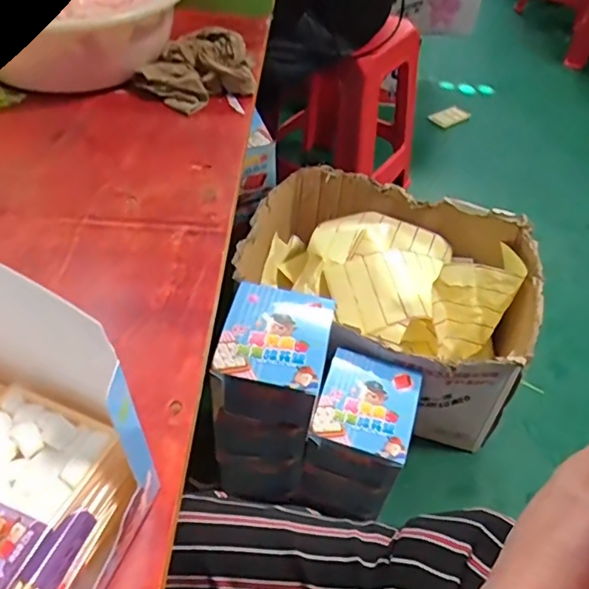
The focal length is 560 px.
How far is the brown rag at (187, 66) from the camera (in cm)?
64.6
